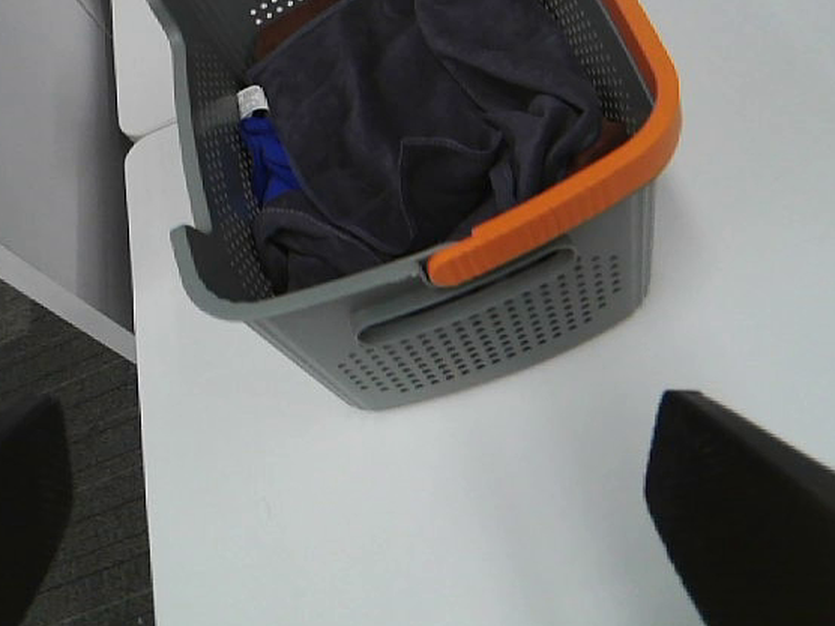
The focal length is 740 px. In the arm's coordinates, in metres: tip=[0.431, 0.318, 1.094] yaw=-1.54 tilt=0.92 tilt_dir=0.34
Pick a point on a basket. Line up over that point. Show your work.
Basket: pixel (449, 316)
Where the gripper would land: (580, 602)
Error right in the picture ≈ -0.037 m
Error up in the picture ≈ 0.127 m
Picture right, in the arm's axes = (cos(yaw), sin(yaw)) = (cos(-1.54), sin(-1.54)) = (0.031, -1.000)
Picture up, in the arm's axes = (-sin(yaw), cos(yaw)) = (1.000, 0.031)
Move = error right · picture right + error up · picture up = -0.037 · (0.031, -1.000) + 0.127 · (1.000, 0.031) = (0.126, 0.041) m
Target = tip + move = (0.431, 0.318) + (0.126, 0.041) = (0.557, 0.359) m
Length of the move = √(0.126² + 0.041²) = 0.133 m
Already lined up (within 0.02 m)? 0.133 ≥ 0.02, so no
